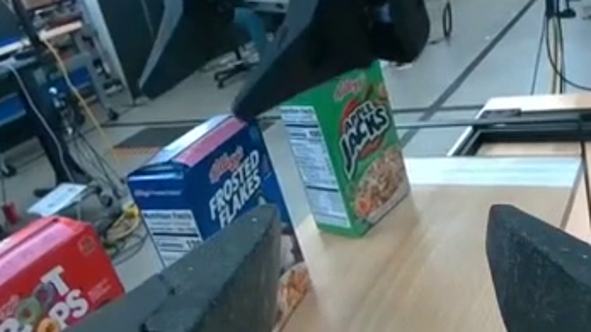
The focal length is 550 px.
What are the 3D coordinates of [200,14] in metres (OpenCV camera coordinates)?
(-0.058, -0.093, 0.339)

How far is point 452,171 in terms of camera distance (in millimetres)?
453

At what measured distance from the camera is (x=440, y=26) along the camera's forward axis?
4.996 m

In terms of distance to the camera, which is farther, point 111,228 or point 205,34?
point 111,228

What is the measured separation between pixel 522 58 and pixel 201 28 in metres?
3.771

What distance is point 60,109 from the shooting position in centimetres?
345.0

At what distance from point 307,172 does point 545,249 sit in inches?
12.75

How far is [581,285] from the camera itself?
7.2 cm

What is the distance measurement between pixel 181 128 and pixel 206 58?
4052 millimetres

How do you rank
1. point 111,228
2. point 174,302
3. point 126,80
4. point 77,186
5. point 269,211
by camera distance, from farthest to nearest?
point 126,80, point 77,186, point 111,228, point 269,211, point 174,302

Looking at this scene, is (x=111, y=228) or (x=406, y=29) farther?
(x=111, y=228)

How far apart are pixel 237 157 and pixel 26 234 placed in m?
0.111

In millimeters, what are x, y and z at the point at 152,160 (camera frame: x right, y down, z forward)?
(-76, -3, 301)

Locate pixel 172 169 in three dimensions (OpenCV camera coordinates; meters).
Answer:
(-0.061, 0.001, 0.283)

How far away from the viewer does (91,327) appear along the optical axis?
64 millimetres

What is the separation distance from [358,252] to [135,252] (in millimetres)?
2581

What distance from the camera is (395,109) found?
11.592 ft

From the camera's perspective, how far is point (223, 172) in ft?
0.997

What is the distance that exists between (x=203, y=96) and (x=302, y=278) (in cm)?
477.9

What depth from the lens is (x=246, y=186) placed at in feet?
1.046

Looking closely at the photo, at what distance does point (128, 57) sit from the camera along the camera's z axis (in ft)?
17.748

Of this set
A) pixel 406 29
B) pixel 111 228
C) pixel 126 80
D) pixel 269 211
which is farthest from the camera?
pixel 126 80

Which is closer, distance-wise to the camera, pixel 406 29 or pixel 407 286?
pixel 406 29
